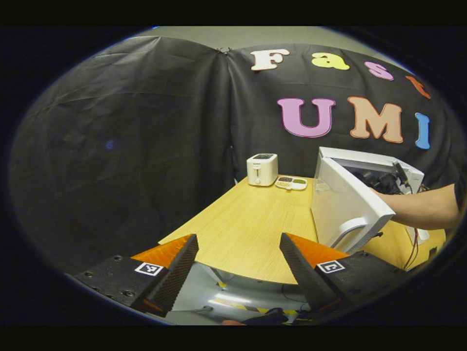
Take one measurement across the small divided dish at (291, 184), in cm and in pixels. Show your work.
Real size ≈ 17.1 cm
Edge pixels: (275, 182), (307, 184)
Size in pixels = sqrt((307 - 275)^2 + (184 - 182)^2) = 32 px
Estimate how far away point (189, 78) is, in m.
0.62
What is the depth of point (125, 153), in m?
0.49
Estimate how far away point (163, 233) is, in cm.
69.4
